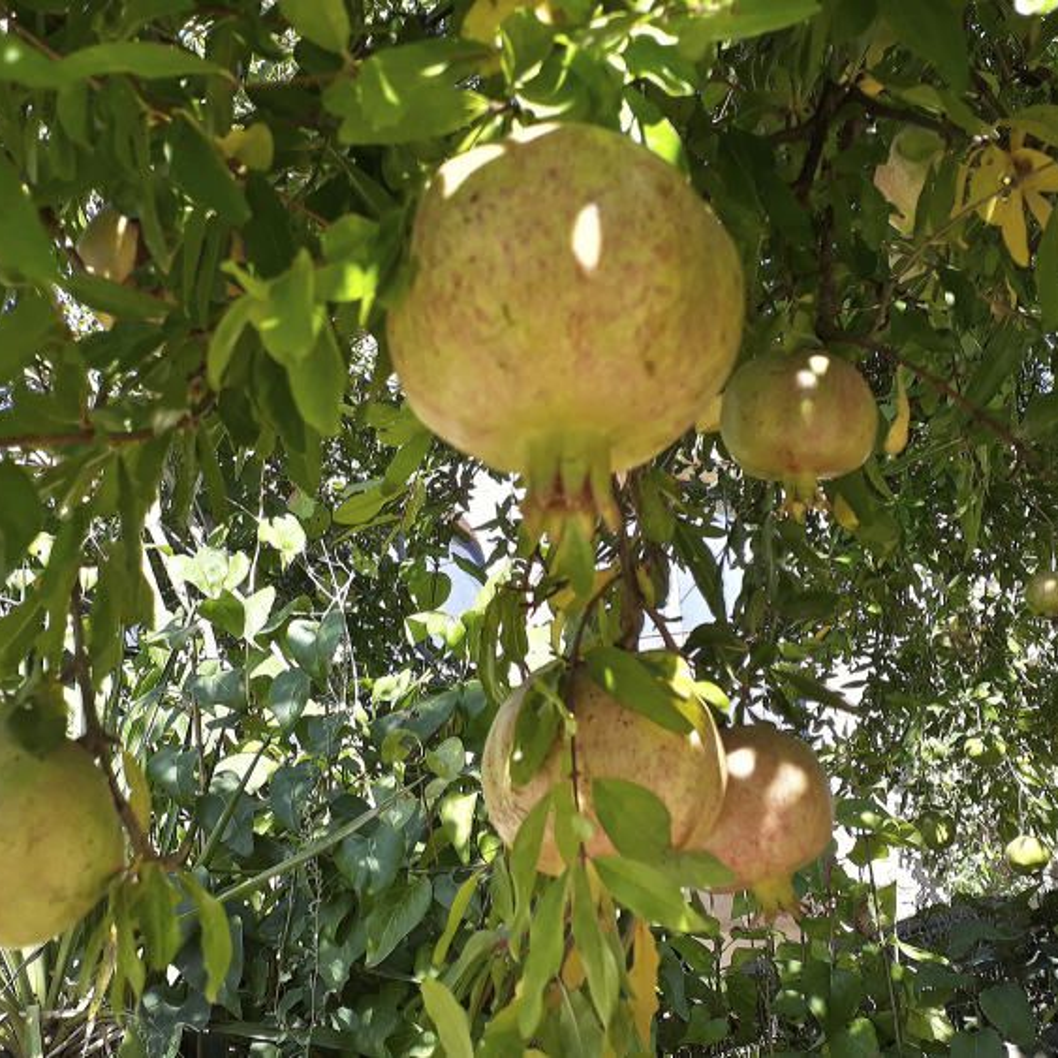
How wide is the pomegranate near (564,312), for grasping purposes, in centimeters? 9.0 centimeters
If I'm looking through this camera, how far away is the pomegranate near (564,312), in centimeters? 41.7 centimeters
